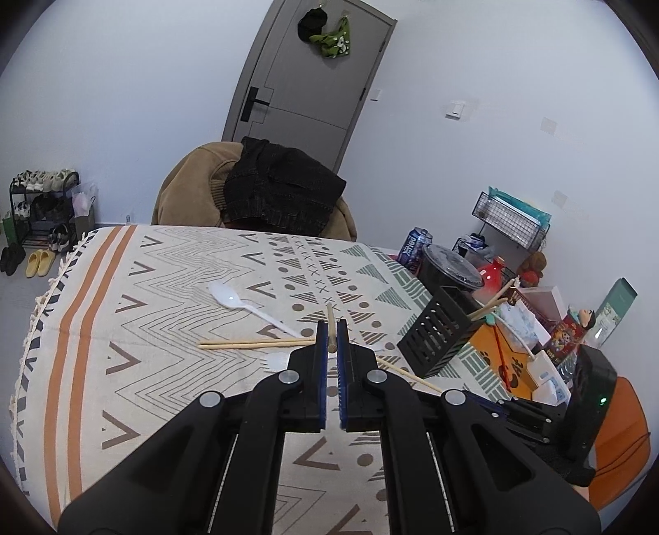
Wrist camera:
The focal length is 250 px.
How far does the camera sit from the spot at 465,101? Tell me briefly.
Answer:
Somewhere near 902 mm.
How far off is the spot at 225,300 from whoever took this picture? Tell me briefly.
Answer:
Roughly 323 mm from the viewpoint.
What's the spatial distance between the spot at 212,387 and the grey door @ 304,78? Tell me briefly.
Answer:
About 1741 mm.
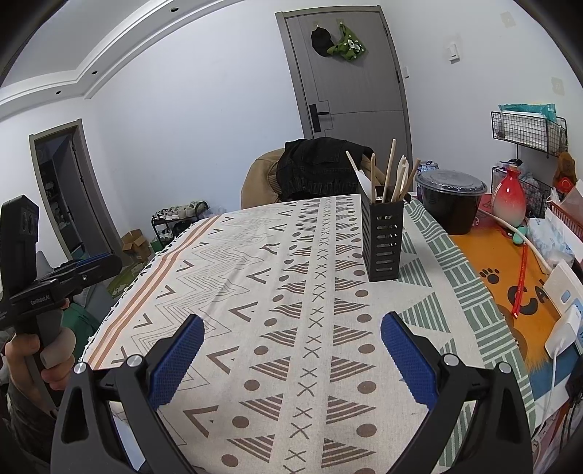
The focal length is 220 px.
How far does the camera sit from the black lidded bowl @ 452,197? Tell me briefly.
Answer:
Somewhere near 332 mm.
How far off is the black slotted utensil holder @ 383,237 from whoever took this picture? Tell me briefly.
Answer:
Roughly 279 mm from the viewpoint.
What's the spatial distance between the black lidded bowl @ 452,197 and the black slotted utensil holder @ 383,237? Tell me briefly.
Answer:
About 205 mm.
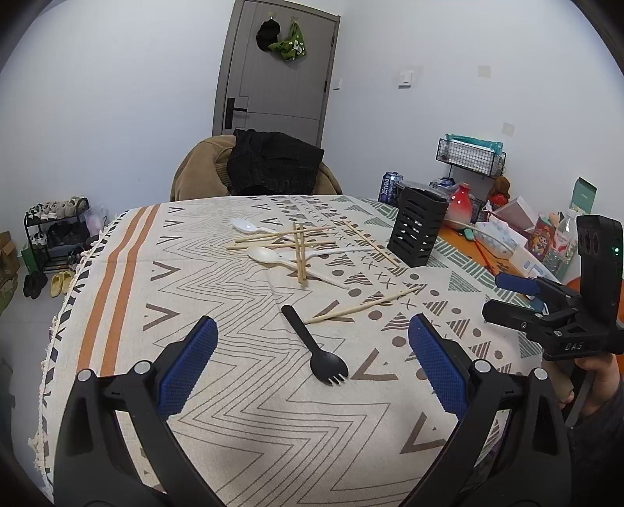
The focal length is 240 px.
How far does the camera sit from the spot at 404,62? Tell me briefly.
Answer:
Somewhere near 982 mm.
How far off is the spot at 232,209 from whoever took this picture? Tell me briefly.
Answer:
Roughly 502 mm from the viewpoint.
What's the spatial distance between the patterned zigzag tablecloth @ 164,281 and the black plastic spork @ 314,349? Tell me briefly.
Answer:
About 206 mm.
